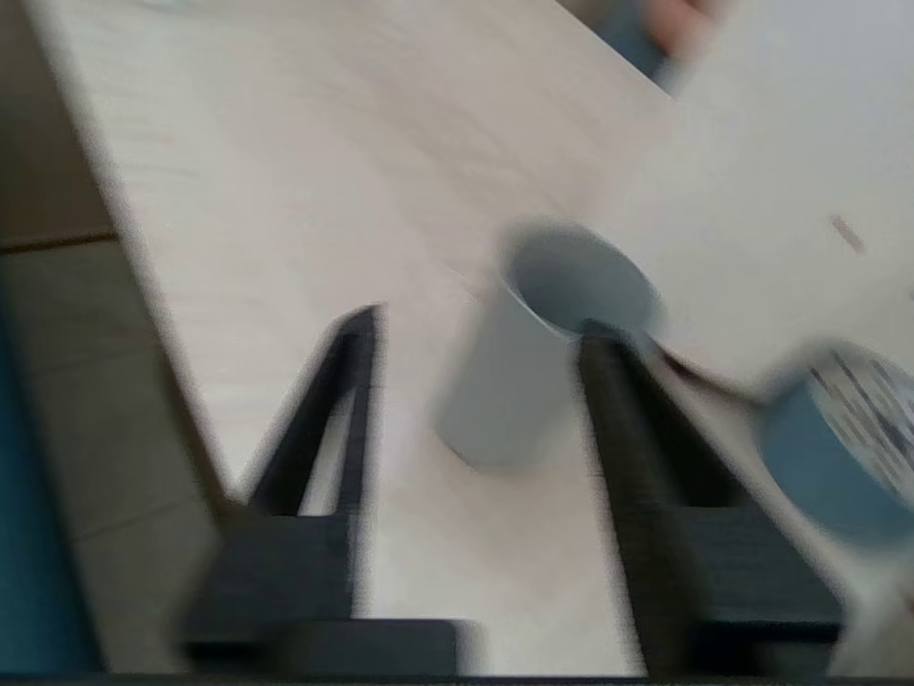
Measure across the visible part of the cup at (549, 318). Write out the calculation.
Real size ≈ 13.3 cm
Endpoints: (447, 444), (610, 244)
Size in pixels = sqrt((610 - 447)^2 + (444 - 244)^2) = 258 px
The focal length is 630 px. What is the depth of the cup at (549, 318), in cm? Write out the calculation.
Distance from the camera = focal length * real size / size in pixels = 630 * 13.3 / 258 = 32.5 cm
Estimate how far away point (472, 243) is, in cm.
47.6
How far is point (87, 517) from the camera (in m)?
1.063
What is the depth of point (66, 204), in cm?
133.7
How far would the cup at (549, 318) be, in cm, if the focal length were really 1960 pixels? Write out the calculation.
Distance from the camera = focal length * real size / size in pixels = 1960 * 13.3 / 258 = 101.0 cm
